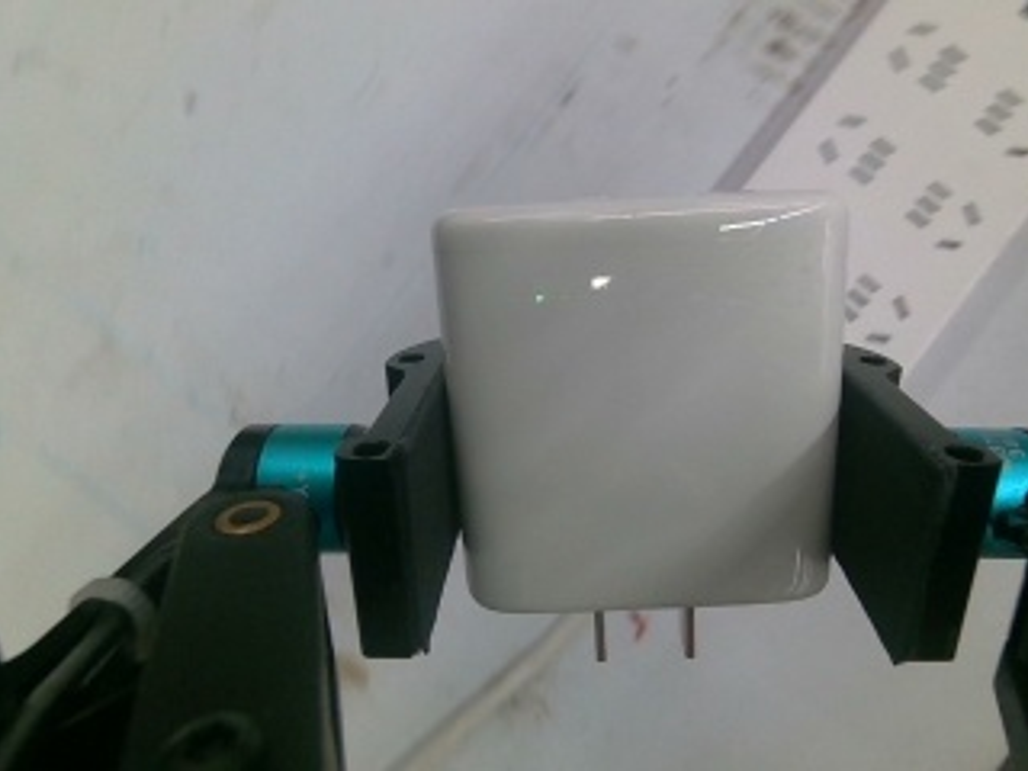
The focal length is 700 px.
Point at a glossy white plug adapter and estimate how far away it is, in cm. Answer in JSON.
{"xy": [640, 313], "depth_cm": 8.4}
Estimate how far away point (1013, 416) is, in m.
0.272
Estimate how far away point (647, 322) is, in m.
0.084
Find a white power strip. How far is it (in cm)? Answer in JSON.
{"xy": [955, 107], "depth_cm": 24.7}
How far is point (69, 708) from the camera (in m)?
0.060
